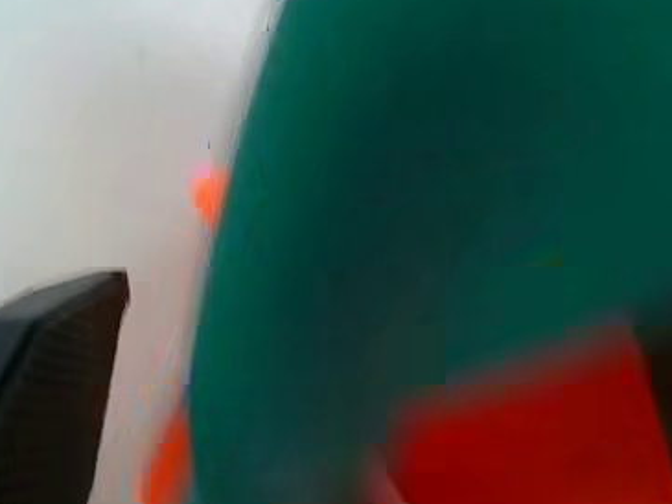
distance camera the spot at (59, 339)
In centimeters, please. 7.8 cm.
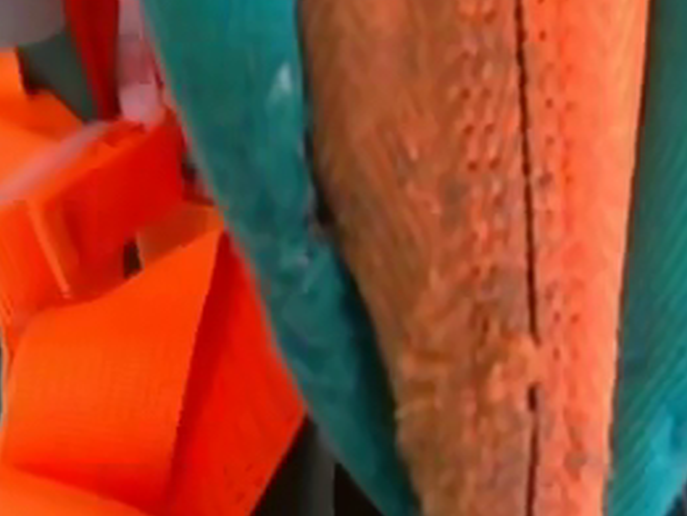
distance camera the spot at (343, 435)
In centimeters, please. 6.3 cm.
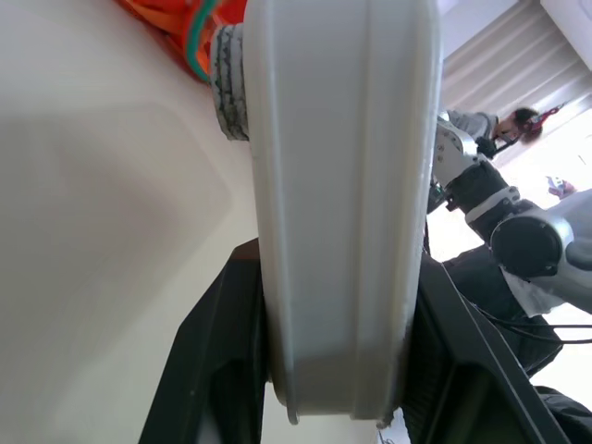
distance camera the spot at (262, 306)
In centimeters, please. 6.5 cm.
